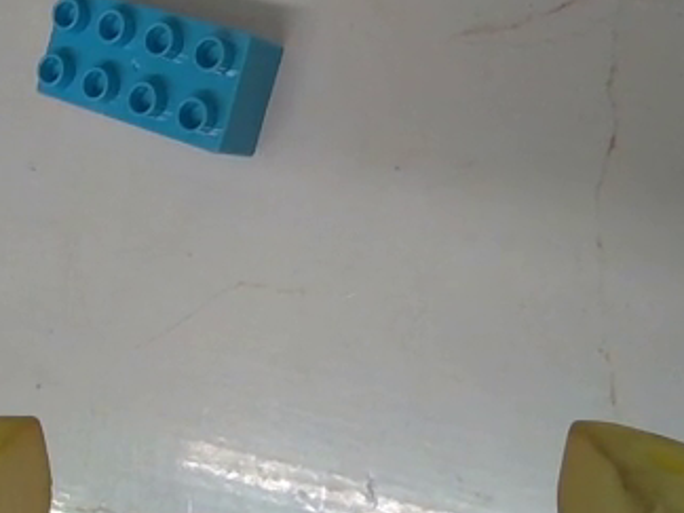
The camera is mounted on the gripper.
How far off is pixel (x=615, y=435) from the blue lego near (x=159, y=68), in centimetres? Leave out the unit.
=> 16.0
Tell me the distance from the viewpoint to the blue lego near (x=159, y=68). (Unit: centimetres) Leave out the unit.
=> 21.3
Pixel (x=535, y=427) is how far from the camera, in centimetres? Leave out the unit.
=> 20.2
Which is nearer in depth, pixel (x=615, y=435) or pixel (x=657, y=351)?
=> pixel (x=615, y=435)
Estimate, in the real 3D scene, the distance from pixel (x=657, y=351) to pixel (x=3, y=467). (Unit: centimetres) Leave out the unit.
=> 15.0
